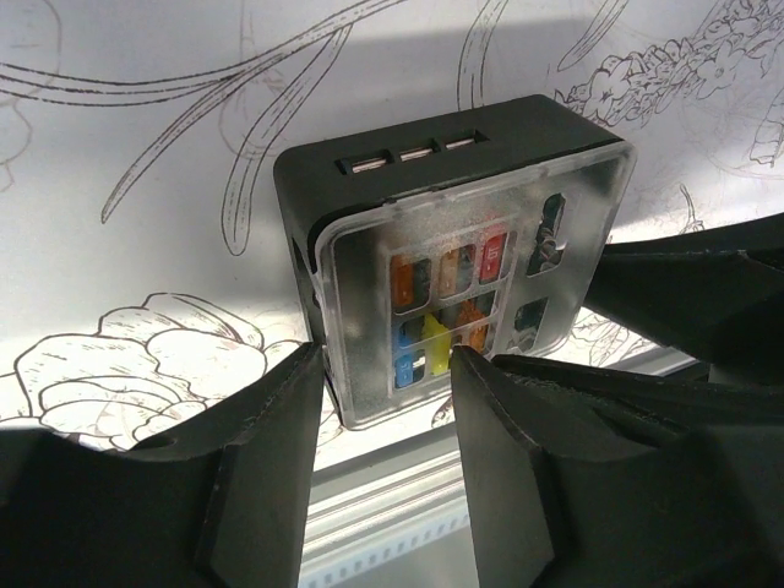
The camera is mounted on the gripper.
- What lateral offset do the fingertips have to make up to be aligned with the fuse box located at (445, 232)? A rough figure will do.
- Probably 0.02 meters right.
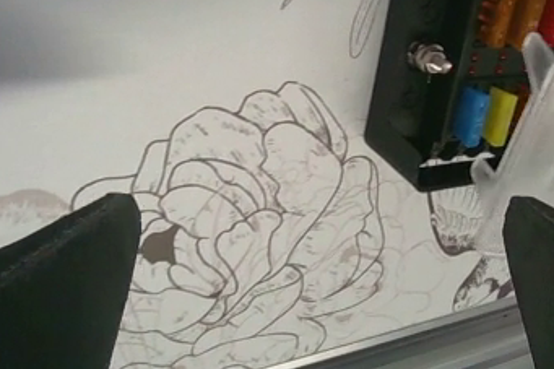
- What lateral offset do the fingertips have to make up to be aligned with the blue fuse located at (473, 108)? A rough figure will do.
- Probably 0.05 meters right.
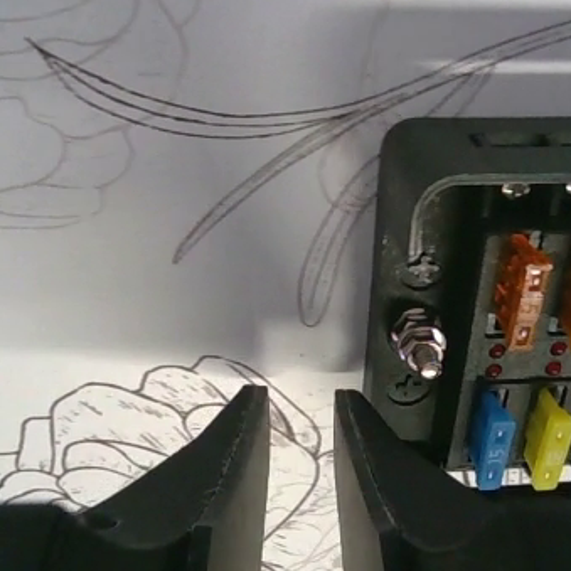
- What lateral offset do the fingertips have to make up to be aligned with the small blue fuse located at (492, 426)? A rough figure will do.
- Probably 0.04 meters right.
